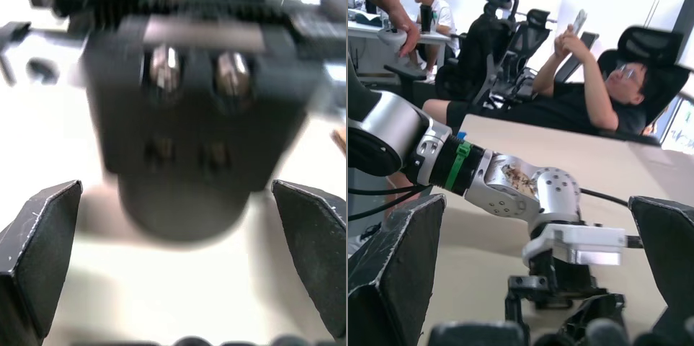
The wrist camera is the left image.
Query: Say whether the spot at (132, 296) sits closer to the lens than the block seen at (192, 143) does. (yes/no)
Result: No.
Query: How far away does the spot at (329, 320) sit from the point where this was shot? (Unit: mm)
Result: 71 millimeters.
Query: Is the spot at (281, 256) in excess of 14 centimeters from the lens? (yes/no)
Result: No.
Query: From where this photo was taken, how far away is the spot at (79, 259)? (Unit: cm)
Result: 8.8 centimeters.
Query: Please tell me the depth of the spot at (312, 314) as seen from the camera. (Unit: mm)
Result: 82 millimeters.
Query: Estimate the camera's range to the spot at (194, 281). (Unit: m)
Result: 0.086 meters.
